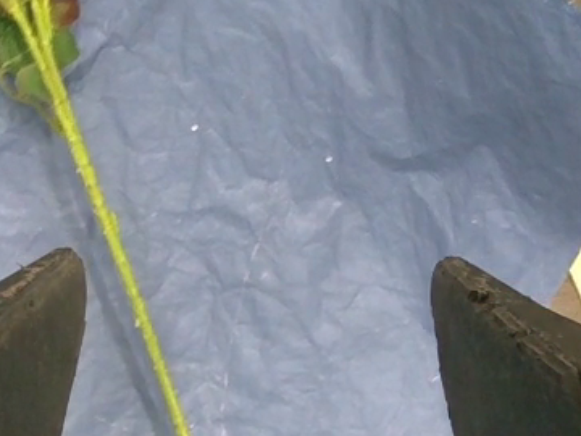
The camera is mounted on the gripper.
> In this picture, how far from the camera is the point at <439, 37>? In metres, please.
around 0.414 m
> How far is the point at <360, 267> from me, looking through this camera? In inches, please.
around 13.5 in
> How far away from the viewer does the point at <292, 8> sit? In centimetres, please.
around 37.3 cm
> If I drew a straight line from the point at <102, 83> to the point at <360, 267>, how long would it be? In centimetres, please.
around 15.0 cm
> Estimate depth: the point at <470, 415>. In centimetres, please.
around 12.2 cm
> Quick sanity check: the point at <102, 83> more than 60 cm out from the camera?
no
